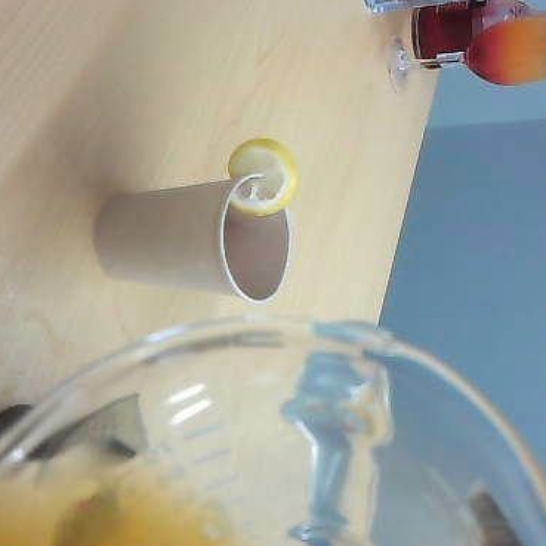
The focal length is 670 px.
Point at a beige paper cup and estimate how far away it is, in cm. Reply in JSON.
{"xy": [182, 237], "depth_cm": 35.7}
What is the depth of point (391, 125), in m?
0.87
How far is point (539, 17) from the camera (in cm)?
82.8
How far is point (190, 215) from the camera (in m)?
0.36
